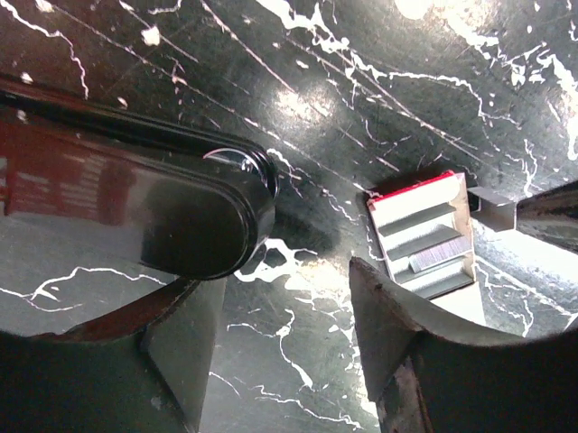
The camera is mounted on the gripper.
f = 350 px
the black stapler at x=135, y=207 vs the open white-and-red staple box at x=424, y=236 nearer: black stapler
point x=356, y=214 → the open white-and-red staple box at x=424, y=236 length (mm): 34
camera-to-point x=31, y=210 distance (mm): 86
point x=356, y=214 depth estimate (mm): 161
